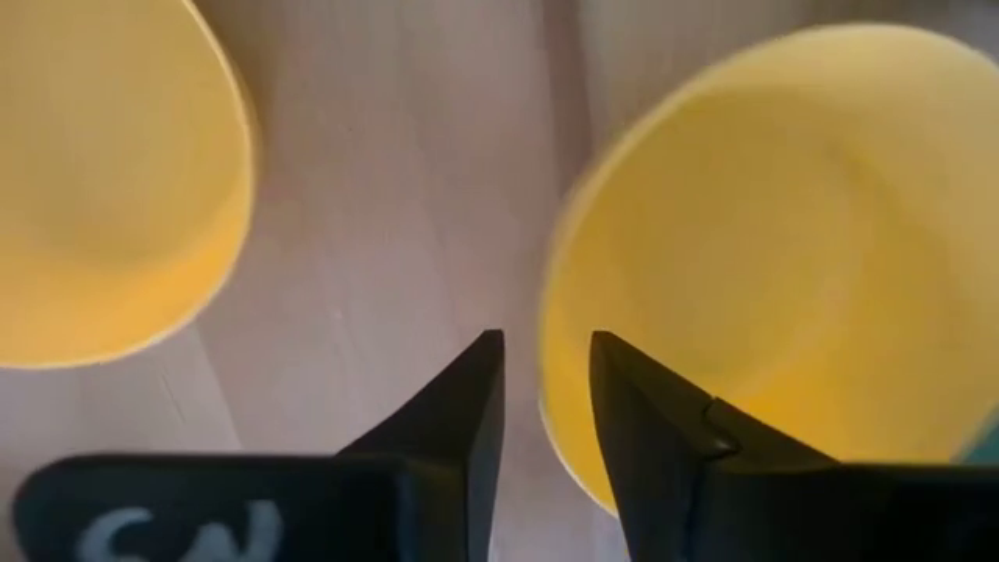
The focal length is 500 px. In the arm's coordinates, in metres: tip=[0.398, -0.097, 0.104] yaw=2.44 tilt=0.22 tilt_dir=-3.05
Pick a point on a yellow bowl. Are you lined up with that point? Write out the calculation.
Yellow bowl: pixel (778, 231)
Where the gripper would land: (488, 273)
Offset right in the picture ≈ 0.095 m
Offset up in the picture ≈ 0.020 m
Picture right, in the arm's axes = (cos(yaw), sin(yaw)) = (cos(2.44), sin(2.44)) = (-0.764, 0.645)
Picture up, in the arm's axes = (-sin(yaw), cos(yaw)) = (-0.645, -0.764)
Move = offset right × picture right + offset up × picture up = 0.095 × (-0.764, 0.645) + 0.020 × (-0.645, -0.764) = (-0.085, 0.046) m
Goal = tip + move = (0.398, -0.097) + (-0.085, 0.046) = (0.313, -0.051) m
Length of the move = √((-0.085)² + 0.046²) = 0.097 m
Lined up (within 0.02 m)? 0.097 ≥ 0.02, so no
